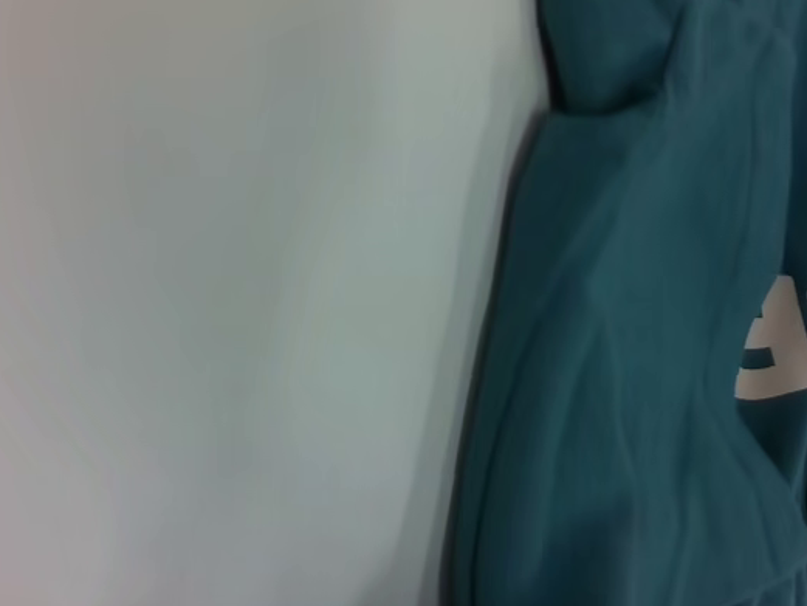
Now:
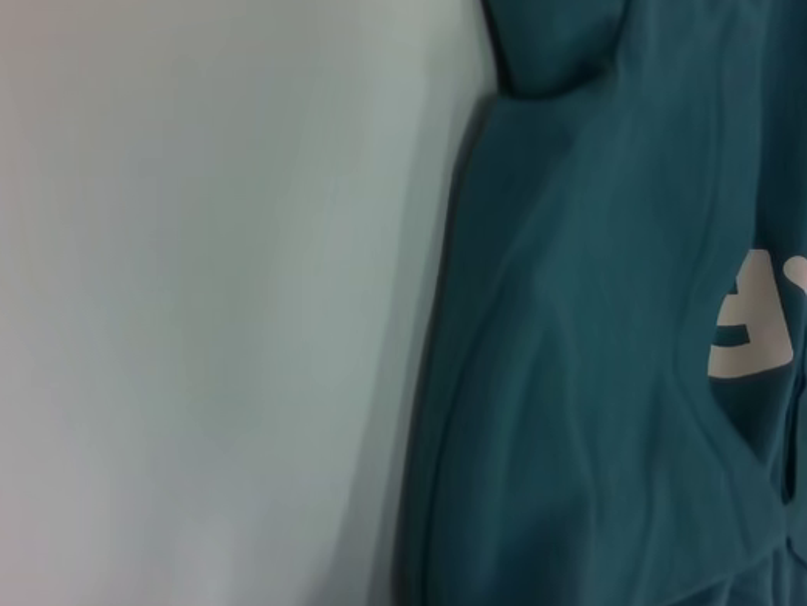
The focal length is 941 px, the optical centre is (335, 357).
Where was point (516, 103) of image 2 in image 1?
[570, 118]
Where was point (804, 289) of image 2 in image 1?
out of view
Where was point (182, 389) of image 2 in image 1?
[267, 378]
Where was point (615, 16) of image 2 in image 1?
[664, 41]
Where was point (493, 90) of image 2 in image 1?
[546, 107]
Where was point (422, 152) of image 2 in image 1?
[481, 164]
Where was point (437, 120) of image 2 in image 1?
[495, 134]
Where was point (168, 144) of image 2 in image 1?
[261, 144]
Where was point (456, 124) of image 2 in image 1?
[511, 140]
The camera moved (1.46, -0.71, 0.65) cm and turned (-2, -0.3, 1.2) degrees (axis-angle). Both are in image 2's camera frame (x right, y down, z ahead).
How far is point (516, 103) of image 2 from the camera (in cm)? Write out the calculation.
Same point in image 1: (570, 118)
Lens distortion: small
With the camera's turn undone = (570, 118) rotated by (2, 0.3, -1.2) degrees = (572, 77)
Shift in x = 572 - 516 = 56 px
Pixels from centre = 572 - 335 = 237 px
Depth = (focal length · move right - pixels from centre · move ahead) / shift = (941 · 1.46 - 237 · 0.65) / 56 = (1373.86 - 154.05) / 56 = 1219.81 / 56 = 21.8 cm
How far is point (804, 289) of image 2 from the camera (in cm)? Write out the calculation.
Same point in image 1: out of view, so can't triangulate
Depth ≈ 35.3 cm
